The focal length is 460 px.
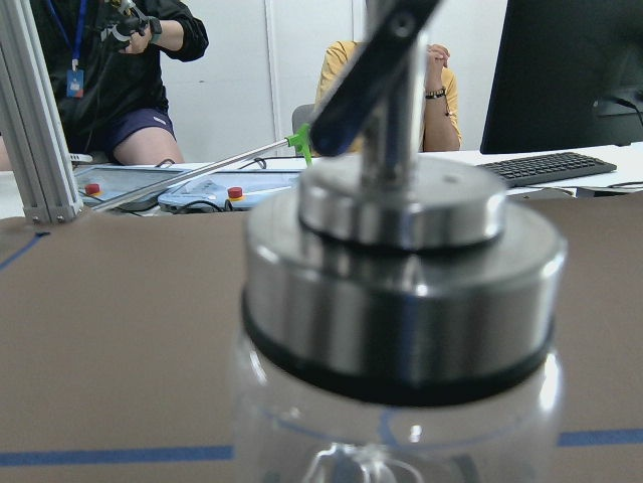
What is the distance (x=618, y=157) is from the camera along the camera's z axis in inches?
45.22

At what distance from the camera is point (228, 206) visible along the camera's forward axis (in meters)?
0.878

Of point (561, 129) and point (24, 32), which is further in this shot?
point (561, 129)

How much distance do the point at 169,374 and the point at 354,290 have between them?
16.7 centimetres

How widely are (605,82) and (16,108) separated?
2.675 ft

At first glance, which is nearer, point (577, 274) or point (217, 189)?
point (577, 274)

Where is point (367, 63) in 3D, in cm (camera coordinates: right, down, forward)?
(2.2, -8.7, 23.0)

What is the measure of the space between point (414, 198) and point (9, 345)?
34.5 cm

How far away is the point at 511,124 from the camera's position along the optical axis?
0.705 m

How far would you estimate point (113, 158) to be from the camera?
1513 mm

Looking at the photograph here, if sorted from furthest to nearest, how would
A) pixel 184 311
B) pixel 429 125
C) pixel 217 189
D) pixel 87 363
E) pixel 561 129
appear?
pixel 429 125 → pixel 217 189 → pixel 561 129 → pixel 184 311 → pixel 87 363

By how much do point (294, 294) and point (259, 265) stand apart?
0.038 metres

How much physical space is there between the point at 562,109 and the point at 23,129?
0.748 meters

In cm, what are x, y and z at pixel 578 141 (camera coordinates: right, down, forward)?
(41.1, -15.9, 74.7)

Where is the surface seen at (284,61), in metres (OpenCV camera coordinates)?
(-0.192, -0.899, 2.350)

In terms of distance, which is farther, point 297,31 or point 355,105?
point 297,31

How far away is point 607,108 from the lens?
0.730 m

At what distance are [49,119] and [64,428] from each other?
0.416 meters

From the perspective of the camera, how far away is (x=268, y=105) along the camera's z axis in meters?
2.422

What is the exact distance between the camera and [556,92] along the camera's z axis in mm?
694

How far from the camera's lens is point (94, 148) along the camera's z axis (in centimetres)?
154.0

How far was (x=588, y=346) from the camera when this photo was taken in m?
0.349

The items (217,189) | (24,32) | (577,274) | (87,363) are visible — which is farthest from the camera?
(217,189)
